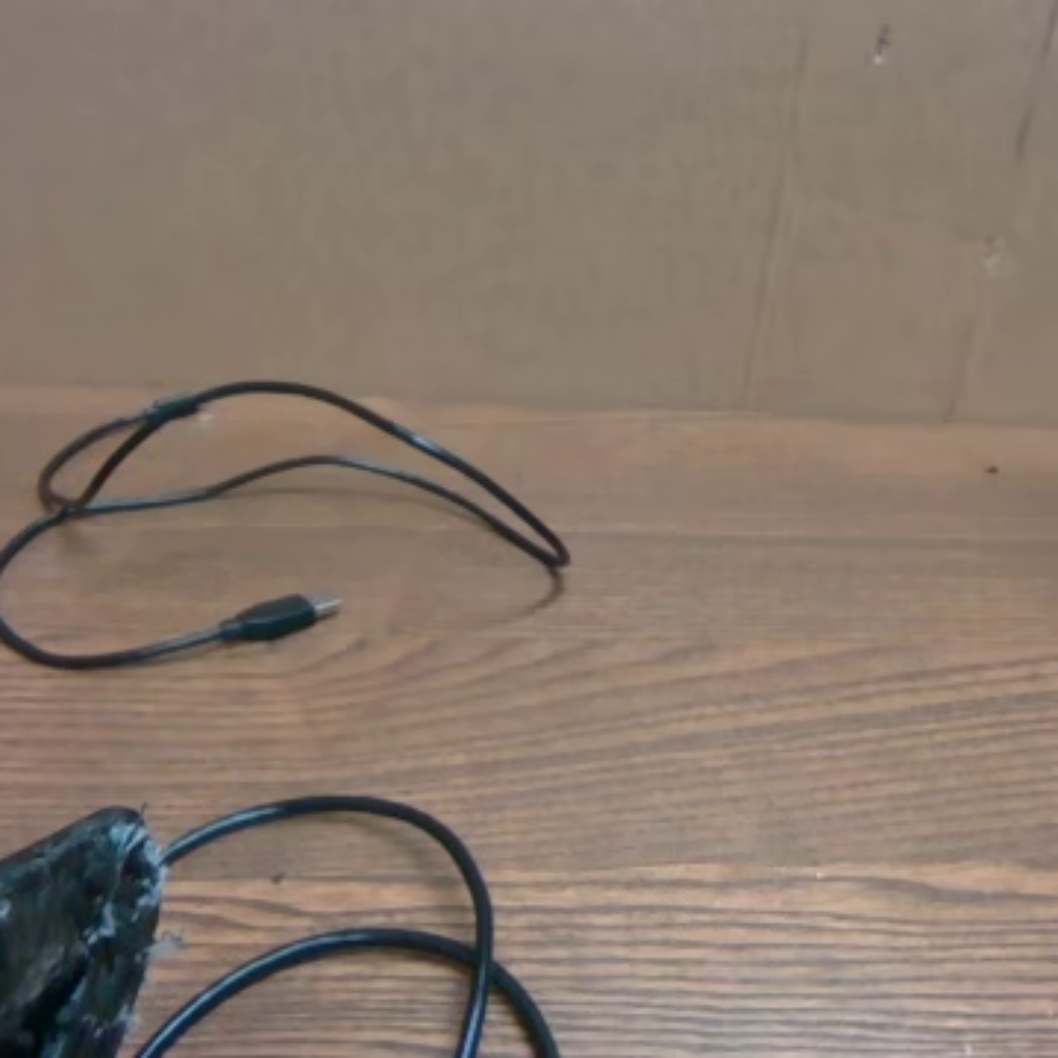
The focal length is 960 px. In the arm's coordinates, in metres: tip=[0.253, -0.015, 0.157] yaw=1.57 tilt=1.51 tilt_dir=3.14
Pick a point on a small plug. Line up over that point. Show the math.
Small plug: pixel (286, 615)
Spot straight below the gripper: below the image
Error right in the image: about -0.127 m
Error up in the image: about 0.256 m
Image right, in the arm's axes = (cos(yaw), sin(yaw)) = (cos(1.57), sin(1.57)) = (0.001, 1.000)
Image up, in the arm's axes = (-sin(yaw), cos(yaw)) = (-1.000, 0.001)
Move = error right * image right + error up * image up = -0.127 * (0.001, 1.000) + 0.256 * (-1.000, 0.001) = (-0.256, -0.127) m
Target = tip + move = (0.253, -0.015) + (-0.256, -0.127) = (-0.003, -0.142) m
Length of the move = sqrt((-0.256)^2 + (-0.127)^2) = 0.286 m
Lined up before moving (within 0.02 m)? 0.286 >= 0.02, so no
